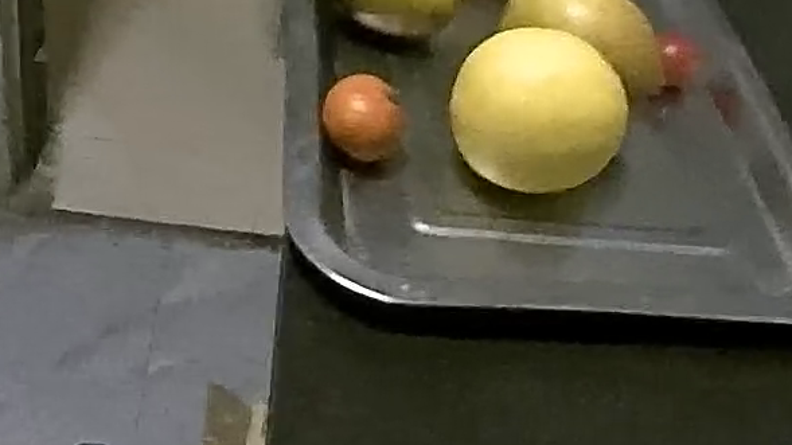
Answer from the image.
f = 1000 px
Across the image, toward the metal tray located at (x=761, y=285), which way does the big yellow citrus need to go? Left or right? Return JSON.
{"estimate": "right"}

Look at the big yellow citrus: is the small orange fruit located at (x=361, y=117) to its left or its right in the photo? Return JSON.
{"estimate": "left"}

Relative to the metal tray located at (x=761, y=285), is the small orange fruit located at (x=361, y=117) up or down in the image? Return JSON.
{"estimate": "up"}

I need to know whether the small orange fruit located at (x=361, y=117) is too wide for fingers that open to 4 cm. Is it? Return JSON.
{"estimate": false}

In the picture, does the path from the big yellow citrus to the metal tray located at (x=761, y=285) go down or up? Return JSON.
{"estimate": "down"}

